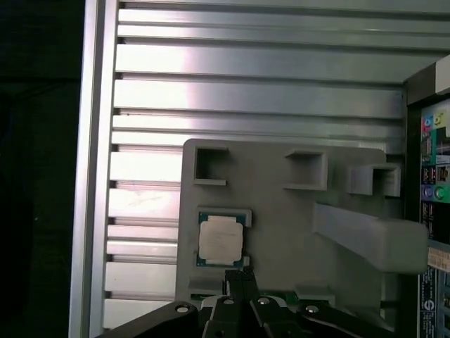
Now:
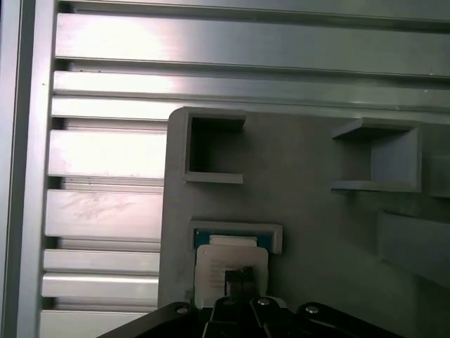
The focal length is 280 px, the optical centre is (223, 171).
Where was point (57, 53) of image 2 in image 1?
[115, 105]
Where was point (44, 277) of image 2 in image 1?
[108, 242]
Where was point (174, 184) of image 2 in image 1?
[187, 186]
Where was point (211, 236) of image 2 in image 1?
[208, 216]
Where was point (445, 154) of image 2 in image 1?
[355, 166]
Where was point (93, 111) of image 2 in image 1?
[137, 140]
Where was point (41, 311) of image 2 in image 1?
[106, 262]
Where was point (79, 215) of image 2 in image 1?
[128, 204]
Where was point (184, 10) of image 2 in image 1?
[192, 76]
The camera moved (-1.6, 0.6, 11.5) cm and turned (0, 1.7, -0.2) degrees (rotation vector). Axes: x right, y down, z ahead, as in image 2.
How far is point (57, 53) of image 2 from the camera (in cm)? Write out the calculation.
Same point in image 1: (115, 105)
Lens distortion: small
Without the rotation = (115, 105) rotated by (0, -1.7, 0.2) degrees = (106, 104)
Parallax in y = 104 - 53 = 51 px
Pixels from centre = 104 - 171 = -67 px
Depth = (focal length * move down - pixels from centre * move ahead) / parallax = (280 * 0.6 - (-67) * 11.5) / 51 = (168 - (-770.5)) / 51 = 938.5 / 51 = 18.4 cm
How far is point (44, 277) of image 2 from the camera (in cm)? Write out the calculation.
Same point in image 1: (108, 242)
Lens distortion: small
Without the rotation = (108, 242) rotated by (0, -1.7, 0.2) degrees = (98, 242)
Parallax in x = 98 - 44 = 54 px
Pixels from centre = 98 - 223 = -125 px
Depth = (focal length * move right - pixels from centre * move ahead) / parallax = (280 * (-1.6) - (-125) * 11.5) / 54 = (-448 - (-1437.5)) / 54 = 989.5 / 54 = 18.3 cm
